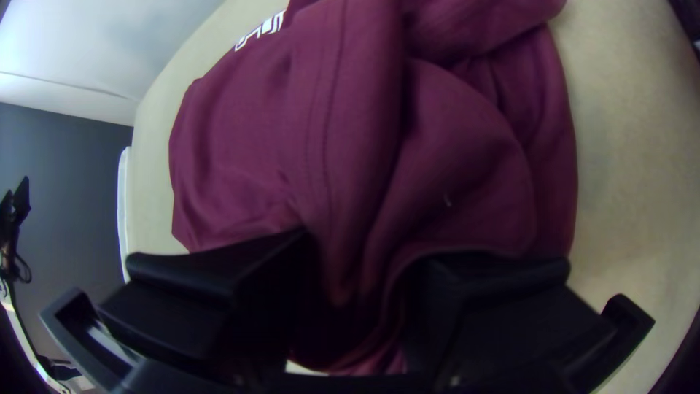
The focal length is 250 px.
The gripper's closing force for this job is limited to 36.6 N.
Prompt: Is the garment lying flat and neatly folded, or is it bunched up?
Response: The garment is bunched up, with loose folds.

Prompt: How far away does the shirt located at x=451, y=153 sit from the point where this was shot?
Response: 7.3 cm.

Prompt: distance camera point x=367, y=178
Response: 7.7 cm.

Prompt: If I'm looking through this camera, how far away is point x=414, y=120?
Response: 7.9 cm.

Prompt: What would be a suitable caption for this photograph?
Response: Gripper over a crumpled maroon garment

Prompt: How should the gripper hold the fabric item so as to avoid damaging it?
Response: Grip gently, without pulling hard.

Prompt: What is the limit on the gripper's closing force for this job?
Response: The closing force is limited to 36.6 N.

